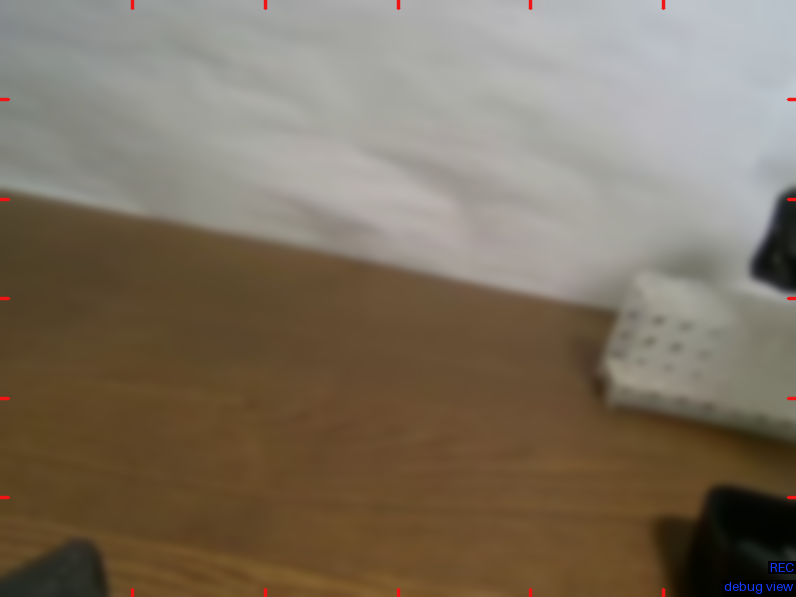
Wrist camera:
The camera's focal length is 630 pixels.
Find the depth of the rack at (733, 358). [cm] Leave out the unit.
46.0

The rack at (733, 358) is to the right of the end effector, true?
yes

